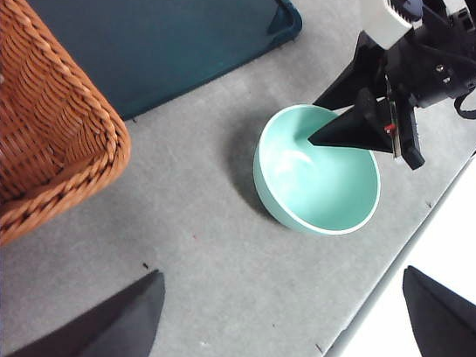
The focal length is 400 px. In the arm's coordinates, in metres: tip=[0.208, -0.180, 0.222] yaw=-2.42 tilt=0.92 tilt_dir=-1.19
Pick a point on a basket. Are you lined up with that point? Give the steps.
Basket: pixel (44, 130)
Where the gripper would land if lowered vertically: (176, 345)
Error right in the picture ≈ -0.115 m
Error up in the picture ≈ 0.136 m
Picture right, in the arm's axes = (cos(yaw), sin(yaw)) = (cos(-2.42), sin(-2.42)) = (-0.751, -0.661)
Picture up, in the arm's axes = (-sin(yaw), cos(yaw)) = (0.661, -0.751)
Move = error right × picture right + error up × picture up = -0.115 × (-0.751, -0.661) + 0.136 × (0.661, -0.751) = (0.176, -0.026) m
Target = tip + move = (0.208, -0.180) + (0.176, -0.026) = (0.384, -0.206) m
Distance to move = √(0.176² + (-0.026)²) = 0.178 m
Lined up (within 0.02 m)? 0.178 ≥ 0.02, so no
